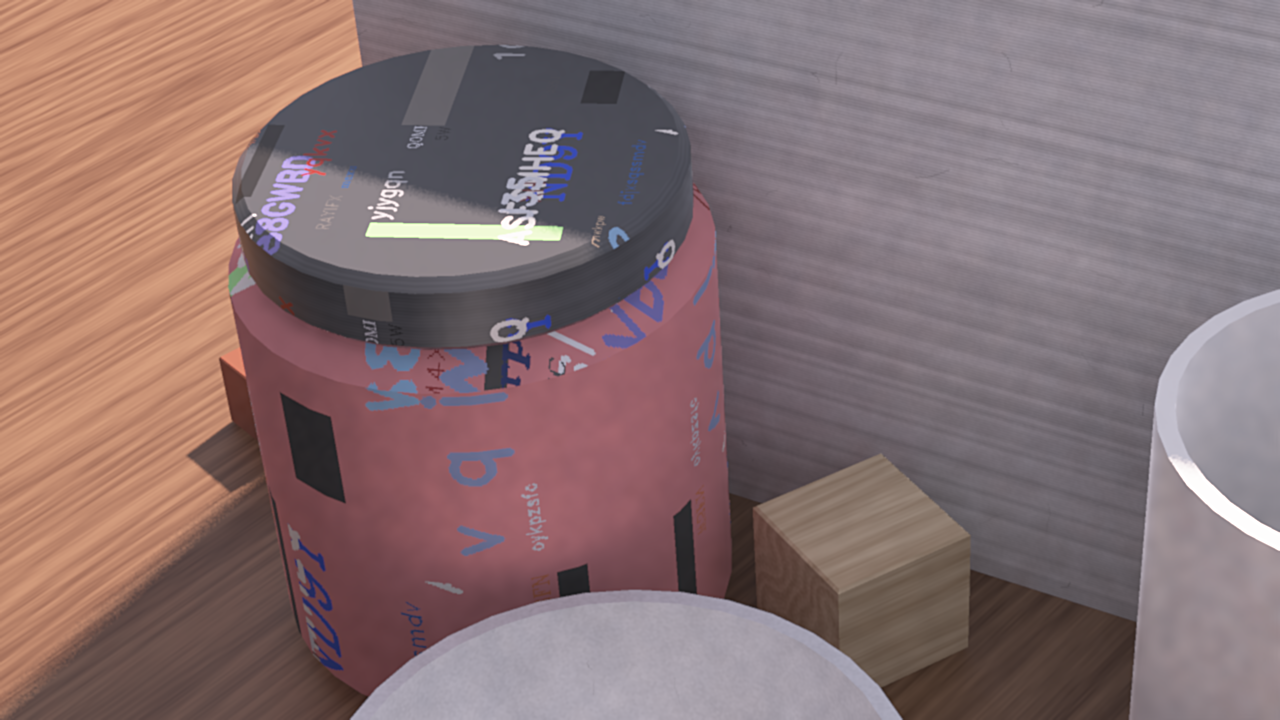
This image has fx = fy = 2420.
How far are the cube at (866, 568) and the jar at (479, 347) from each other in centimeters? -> 8.8
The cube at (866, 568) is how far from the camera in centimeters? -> 44.3
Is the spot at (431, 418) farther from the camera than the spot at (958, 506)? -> No
